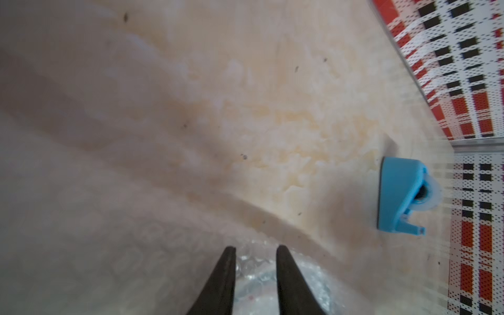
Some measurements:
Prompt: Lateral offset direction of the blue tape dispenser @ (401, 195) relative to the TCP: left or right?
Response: Right!

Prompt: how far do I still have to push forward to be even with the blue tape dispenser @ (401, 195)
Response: Roughly 12.1 centimeters ahead of the tips.

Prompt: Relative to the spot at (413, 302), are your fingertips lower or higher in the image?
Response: In the image, the fingertips appear higher than the spot at (413, 302).

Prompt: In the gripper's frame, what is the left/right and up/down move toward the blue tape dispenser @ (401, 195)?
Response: Shift 19.4 centimeters right and 5.9 centimeters down.

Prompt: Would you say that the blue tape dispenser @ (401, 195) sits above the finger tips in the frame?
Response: Yes.

